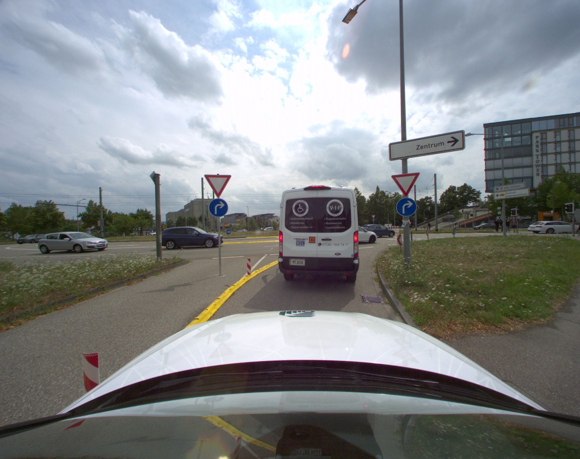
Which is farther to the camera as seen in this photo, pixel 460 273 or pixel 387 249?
pixel 387 249

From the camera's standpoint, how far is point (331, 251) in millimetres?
5115

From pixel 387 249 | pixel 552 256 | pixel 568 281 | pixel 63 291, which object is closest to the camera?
pixel 63 291

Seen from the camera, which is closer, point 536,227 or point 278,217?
point 278,217

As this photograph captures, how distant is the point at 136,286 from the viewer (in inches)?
230

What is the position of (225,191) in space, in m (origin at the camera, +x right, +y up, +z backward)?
(-2.33, 1.22, -7.43)

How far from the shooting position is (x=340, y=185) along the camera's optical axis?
5.30 meters

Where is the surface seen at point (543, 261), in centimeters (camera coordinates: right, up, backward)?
(801, -105, -697)

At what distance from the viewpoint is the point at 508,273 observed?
5.58 meters

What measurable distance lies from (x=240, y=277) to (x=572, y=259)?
1101 cm

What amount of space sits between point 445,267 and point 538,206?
224 ft

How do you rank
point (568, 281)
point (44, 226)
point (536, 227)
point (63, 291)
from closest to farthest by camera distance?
point (63, 291) → point (568, 281) → point (536, 227) → point (44, 226)

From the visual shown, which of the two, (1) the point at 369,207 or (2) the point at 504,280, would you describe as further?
(1) the point at 369,207

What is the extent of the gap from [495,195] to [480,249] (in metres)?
14.5

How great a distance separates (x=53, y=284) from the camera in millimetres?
4890

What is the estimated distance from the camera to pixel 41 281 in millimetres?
4415

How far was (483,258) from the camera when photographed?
806cm

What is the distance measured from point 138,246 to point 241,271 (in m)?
16.5

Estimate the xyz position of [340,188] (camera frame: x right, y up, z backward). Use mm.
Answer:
(1102, 939, -5212)

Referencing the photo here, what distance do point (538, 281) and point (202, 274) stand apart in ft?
28.8

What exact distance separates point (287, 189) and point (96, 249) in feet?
59.7

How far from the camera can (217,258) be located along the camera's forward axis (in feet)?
35.7

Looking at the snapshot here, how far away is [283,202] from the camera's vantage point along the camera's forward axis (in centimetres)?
547
